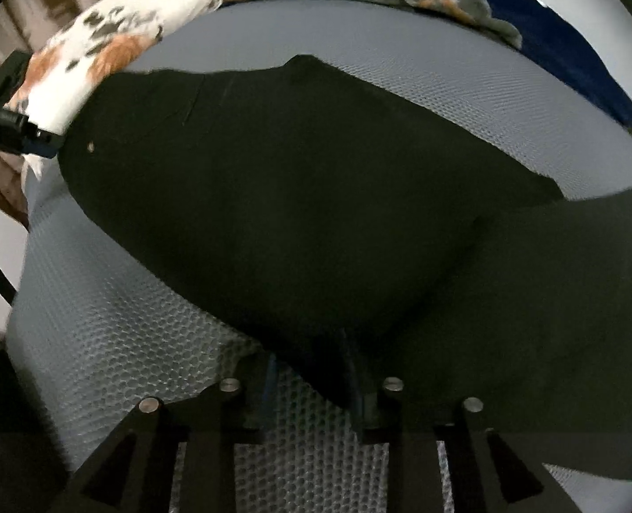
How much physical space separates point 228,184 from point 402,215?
107 millimetres

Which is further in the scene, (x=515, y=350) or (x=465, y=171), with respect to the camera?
(x=465, y=171)

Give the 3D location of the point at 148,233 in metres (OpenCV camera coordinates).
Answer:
(-0.114, -0.017, 0.159)

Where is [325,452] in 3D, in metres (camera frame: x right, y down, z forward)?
(0.005, 0.093, 0.105)

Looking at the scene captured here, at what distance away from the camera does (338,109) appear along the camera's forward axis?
0.599ft

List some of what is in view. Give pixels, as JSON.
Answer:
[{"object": "floral pillow", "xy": [105, 41]}, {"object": "blue floral blanket", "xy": [553, 32]}, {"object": "grey honeycomb-textured bed", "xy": [119, 343]}]

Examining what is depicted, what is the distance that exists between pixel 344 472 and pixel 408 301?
0.297 feet

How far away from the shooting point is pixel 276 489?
0.314 ft

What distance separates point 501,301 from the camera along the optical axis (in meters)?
0.12

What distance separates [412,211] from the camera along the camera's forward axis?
14.4 cm

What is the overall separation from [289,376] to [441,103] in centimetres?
24.1

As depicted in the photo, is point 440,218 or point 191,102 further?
point 191,102

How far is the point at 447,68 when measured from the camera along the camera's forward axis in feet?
0.72

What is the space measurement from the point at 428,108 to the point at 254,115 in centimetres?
14.3

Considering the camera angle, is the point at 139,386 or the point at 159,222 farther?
the point at 159,222

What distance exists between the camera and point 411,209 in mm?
145

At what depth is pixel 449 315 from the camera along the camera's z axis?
119 millimetres

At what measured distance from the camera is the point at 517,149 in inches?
6.62
